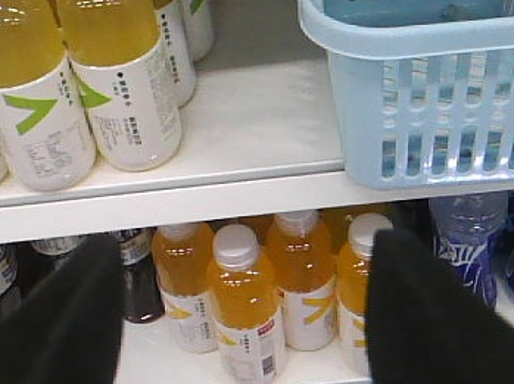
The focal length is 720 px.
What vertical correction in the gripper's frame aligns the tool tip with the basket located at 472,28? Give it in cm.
down: 3.5 cm
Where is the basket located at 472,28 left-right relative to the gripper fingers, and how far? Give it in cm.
right: 12.5 cm
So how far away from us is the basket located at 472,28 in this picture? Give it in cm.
39.2 cm
